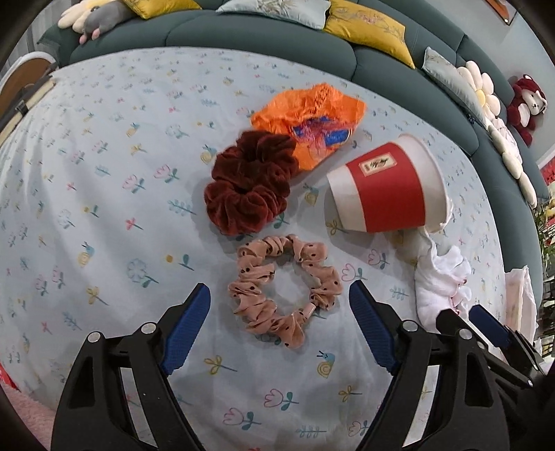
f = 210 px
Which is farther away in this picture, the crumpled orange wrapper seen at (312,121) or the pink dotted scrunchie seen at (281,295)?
The crumpled orange wrapper.
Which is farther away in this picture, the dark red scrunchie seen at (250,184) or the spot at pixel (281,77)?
The spot at pixel (281,77).
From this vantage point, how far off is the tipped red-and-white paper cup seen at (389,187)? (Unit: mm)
137 millimeters.
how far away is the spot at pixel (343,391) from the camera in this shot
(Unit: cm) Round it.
12 centimeters.
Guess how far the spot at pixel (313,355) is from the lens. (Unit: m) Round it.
0.13 meters.
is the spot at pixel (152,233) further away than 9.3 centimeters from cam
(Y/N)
Y.
